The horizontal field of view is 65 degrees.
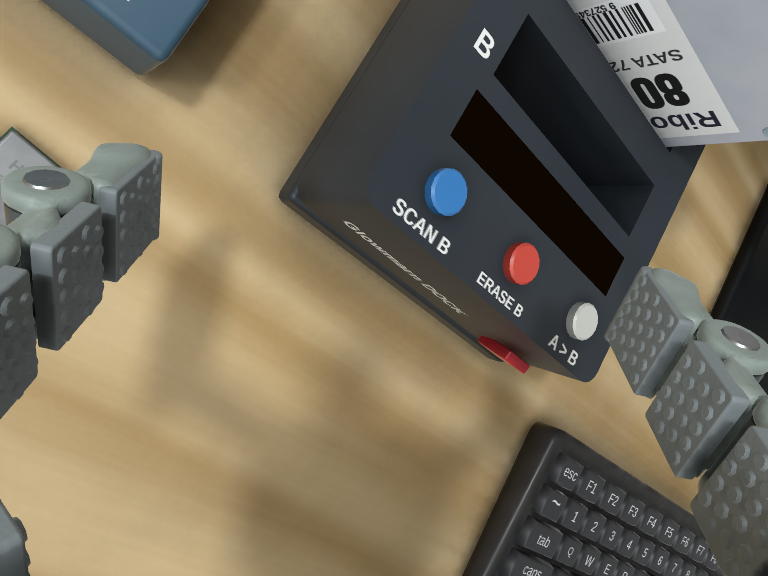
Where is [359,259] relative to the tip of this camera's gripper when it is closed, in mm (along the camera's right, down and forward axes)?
(-14, -3, 112)

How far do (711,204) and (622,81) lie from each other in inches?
8.52

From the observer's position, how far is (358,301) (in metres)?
0.27

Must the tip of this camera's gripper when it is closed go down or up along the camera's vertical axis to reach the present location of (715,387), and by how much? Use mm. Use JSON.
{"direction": "down", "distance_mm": 28}

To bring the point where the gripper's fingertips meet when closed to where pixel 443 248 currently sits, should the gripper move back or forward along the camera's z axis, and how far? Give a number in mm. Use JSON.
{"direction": "forward", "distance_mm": 61}

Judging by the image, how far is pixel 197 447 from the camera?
0.24 meters

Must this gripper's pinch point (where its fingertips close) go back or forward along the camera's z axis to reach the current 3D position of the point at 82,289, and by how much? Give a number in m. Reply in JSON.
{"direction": "back", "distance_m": 0.038}

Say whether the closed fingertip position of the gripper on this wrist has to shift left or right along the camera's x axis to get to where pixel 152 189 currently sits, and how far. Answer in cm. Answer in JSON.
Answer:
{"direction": "left", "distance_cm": 5.6}

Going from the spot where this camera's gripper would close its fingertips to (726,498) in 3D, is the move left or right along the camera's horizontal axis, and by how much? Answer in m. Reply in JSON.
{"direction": "right", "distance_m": 0.056}

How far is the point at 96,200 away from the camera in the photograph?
11.9cm

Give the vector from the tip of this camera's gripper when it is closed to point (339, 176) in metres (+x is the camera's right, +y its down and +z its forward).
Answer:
(-0.019, -0.029, 0.057)

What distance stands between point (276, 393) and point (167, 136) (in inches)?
4.37

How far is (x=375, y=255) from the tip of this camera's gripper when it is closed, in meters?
0.10

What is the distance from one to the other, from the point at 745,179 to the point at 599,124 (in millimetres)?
260

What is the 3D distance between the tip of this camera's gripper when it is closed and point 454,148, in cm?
7.3

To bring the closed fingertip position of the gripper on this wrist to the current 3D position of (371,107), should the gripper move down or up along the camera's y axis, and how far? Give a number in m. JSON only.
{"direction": "up", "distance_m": 0.056}

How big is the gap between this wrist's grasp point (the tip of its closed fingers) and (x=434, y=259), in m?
0.06

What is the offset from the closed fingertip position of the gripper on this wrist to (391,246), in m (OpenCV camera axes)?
(-0.001, -0.006, 0.075)

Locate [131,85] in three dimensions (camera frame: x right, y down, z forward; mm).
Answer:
(-87, -70, 209)

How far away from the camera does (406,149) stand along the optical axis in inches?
7.75
